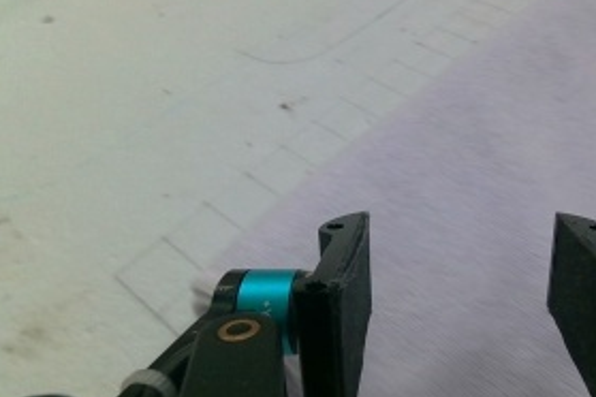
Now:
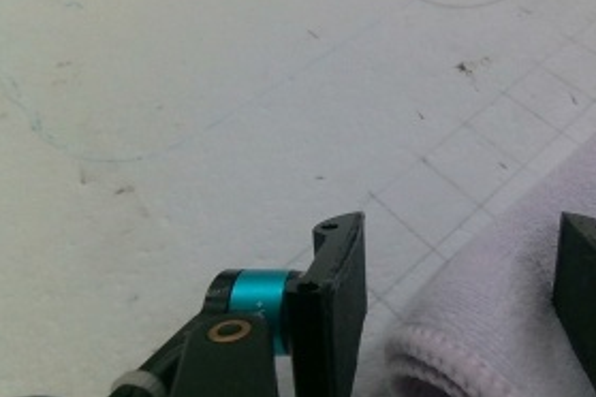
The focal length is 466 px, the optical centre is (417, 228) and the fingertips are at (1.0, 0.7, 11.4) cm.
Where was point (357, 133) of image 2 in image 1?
[198, 161]
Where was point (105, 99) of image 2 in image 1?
out of view
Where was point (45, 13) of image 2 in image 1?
out of view
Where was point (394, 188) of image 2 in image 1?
[225, 198]
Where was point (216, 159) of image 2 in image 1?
[82, 190]
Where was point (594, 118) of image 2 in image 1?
[380, 132]
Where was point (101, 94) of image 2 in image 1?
out of view
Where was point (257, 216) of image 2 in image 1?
[114, 229]
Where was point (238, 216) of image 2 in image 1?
[98, 231]
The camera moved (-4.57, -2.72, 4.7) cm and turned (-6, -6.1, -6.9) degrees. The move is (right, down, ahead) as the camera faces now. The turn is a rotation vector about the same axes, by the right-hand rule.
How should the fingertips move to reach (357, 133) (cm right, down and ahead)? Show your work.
Match in image 1: (198, 161)
Lens distortion: small
With the camera's turn undone = (198, 161) rotated by (6, 6.1, 6.9) degrees = (264, 92)
Parallax in x = 264 − 357 = -93 px
Pixels from centre = 264 − 417 = -153 px
Depth = (focal length × move right − pixels from centre × move ahead) / parallax = (466 × (-4.57) − (-153) × 4.7) / (-93) = (-2129.62 − (-719.1)) / (-93) = -1410.52 / (-93) = 15.2 cm
Right of the camera = (x − centre x) × depth / focal length = (357 − 417) × 15.2 / 466 = -2.0 cm
Down from the camera = (y − centre y) × depth / focal length = (133 − 228) × 15.2 / 466 = -3.1 cm
Offset = (right, down, depth) − fingertips = (-2.0, -3.1, 15.2) − (1.0, 0.7, 11.4) = (-3.0, -3.8, 3.8) cm
Between the fingers? no
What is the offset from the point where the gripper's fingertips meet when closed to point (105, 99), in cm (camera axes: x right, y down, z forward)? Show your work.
Match in image 1: out of view, so can't triangulate
Depth by eye ≈ 15.4 cm
Right of the camera = (x − centre x) × depth / focal length = (105 − 417) × 15.4 / 466 = -10.3 cm
Down from the camera = (y − centre y) × depth / focal length = (99 − 228) × 15.4 / 466 = -4.3 cm
Offset = (right, down, depth) − fingertips = (-10.3, -4.3, 15.4) − (1.0, 0.7, 11.4) = (-11.3, -5.0, 4.0) cm
Between the fingers? no
